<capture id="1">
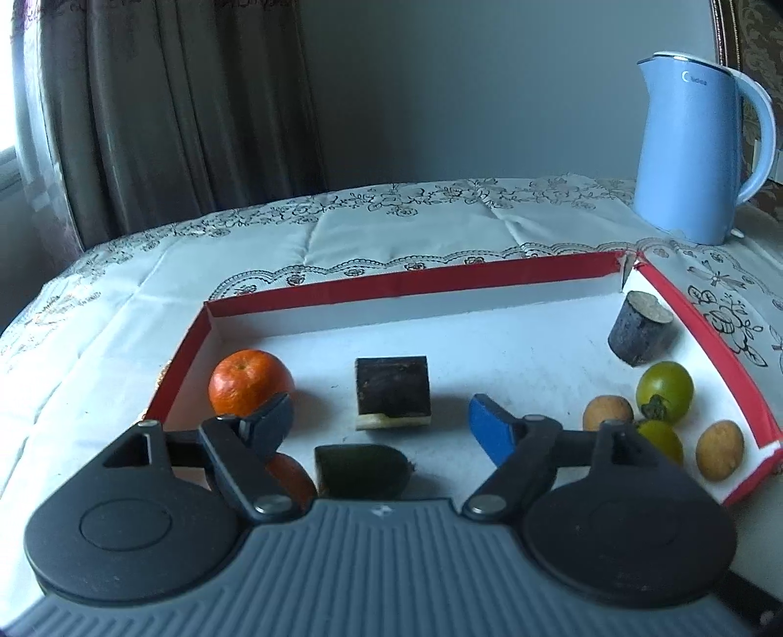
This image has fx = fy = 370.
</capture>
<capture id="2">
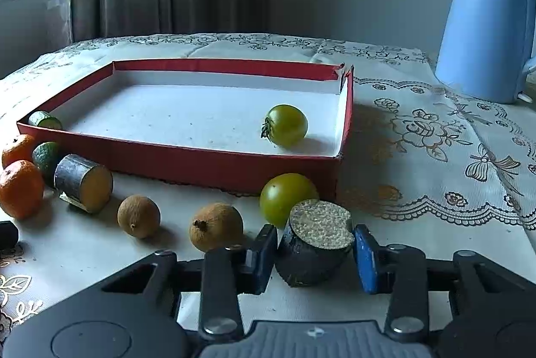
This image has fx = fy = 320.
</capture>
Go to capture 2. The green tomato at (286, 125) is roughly 3.5 cm across.
